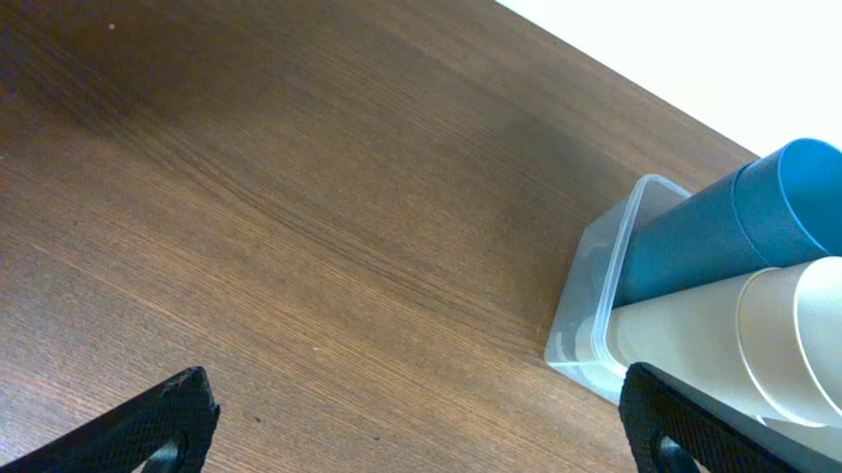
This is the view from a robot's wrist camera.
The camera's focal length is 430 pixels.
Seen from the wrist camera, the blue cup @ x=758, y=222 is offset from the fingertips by 0.21m to the right.
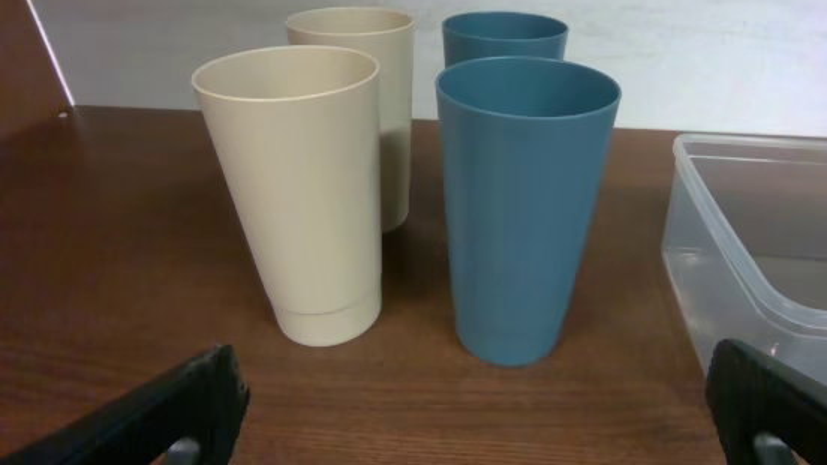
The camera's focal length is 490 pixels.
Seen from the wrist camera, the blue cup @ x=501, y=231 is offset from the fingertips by 0.01m to the right.
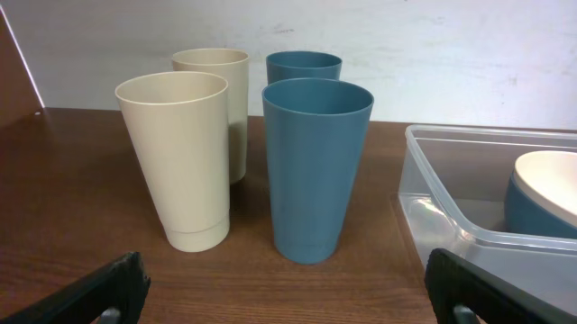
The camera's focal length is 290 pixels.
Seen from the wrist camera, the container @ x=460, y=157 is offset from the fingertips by 0.21m to the right.
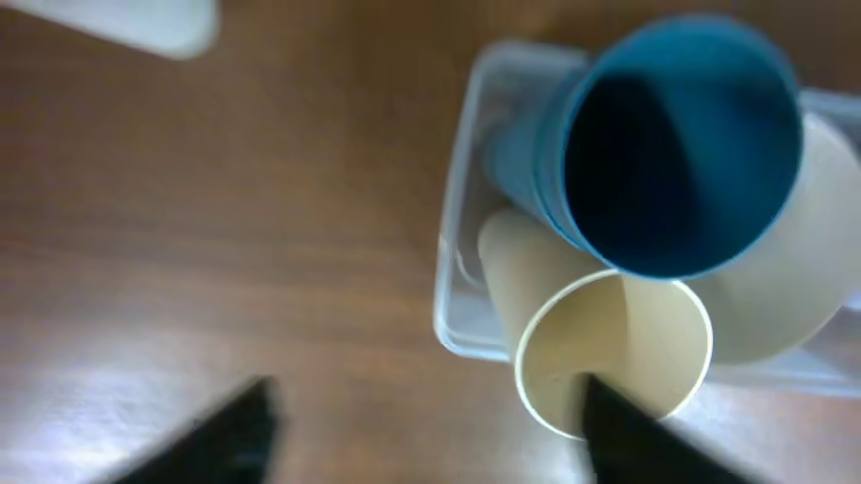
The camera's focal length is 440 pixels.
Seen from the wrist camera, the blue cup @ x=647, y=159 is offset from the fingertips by 0.11m to the right.
